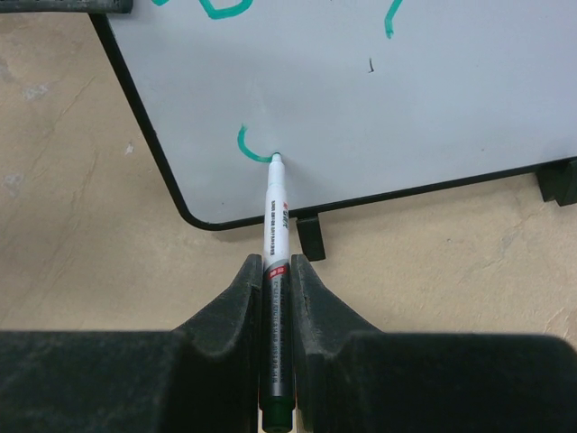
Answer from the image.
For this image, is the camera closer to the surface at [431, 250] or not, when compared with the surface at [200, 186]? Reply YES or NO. NO
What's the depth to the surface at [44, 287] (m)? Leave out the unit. 0.255
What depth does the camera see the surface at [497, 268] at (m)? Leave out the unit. 0.246
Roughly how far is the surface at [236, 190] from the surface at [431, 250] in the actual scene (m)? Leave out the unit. 0.129
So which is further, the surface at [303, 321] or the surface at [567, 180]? surface at [567, 180]
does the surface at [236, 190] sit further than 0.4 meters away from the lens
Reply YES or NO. NO
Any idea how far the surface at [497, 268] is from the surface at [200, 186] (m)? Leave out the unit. 0.189
